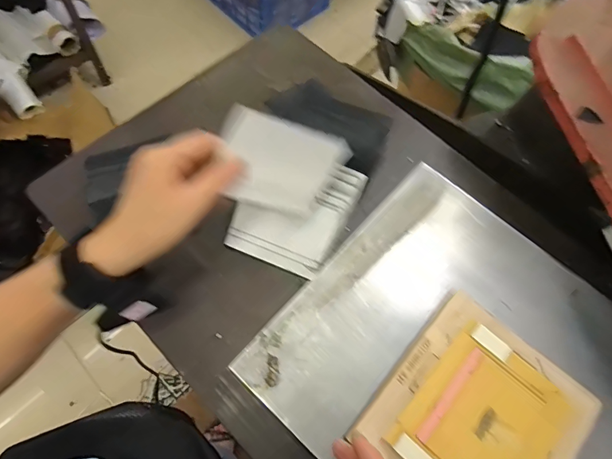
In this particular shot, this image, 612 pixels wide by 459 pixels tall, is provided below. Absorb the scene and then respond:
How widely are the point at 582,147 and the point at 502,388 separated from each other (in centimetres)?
24.7

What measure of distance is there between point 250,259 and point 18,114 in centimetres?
134.3

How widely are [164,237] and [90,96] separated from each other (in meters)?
1.398

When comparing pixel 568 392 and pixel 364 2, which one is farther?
pixel 364 2

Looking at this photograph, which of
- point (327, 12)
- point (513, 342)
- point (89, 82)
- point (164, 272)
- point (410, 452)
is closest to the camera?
point (410, 452)

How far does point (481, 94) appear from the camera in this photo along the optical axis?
0.881 meters

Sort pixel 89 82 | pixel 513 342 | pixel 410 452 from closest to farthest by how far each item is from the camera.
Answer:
1. pixel 410 452
2. pixel 513 342
3. pixel 89 82

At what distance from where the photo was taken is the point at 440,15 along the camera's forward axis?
3.268 feet

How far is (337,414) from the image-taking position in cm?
37.7

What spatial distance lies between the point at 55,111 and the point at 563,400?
1622 mm

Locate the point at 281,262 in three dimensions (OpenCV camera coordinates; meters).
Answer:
(-0.028, 0.037, 0.461)

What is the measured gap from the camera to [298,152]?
1.225 feet

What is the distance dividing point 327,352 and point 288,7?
1.844 metres

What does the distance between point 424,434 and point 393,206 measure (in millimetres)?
230

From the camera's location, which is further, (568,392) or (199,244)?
(199,244)

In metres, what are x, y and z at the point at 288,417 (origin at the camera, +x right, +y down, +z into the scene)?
(-0.017, 0.172, 0.378)

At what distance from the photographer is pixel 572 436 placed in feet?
1.217

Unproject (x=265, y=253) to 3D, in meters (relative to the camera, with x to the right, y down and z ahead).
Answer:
(-0.046, 0.027, 0.462)

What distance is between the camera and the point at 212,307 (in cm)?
44.5

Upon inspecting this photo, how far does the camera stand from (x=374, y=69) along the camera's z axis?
1286 millimetres

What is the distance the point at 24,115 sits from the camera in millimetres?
1368

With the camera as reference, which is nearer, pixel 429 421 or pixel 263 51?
pixel 429 421

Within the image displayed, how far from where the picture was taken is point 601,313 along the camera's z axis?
1.454ft
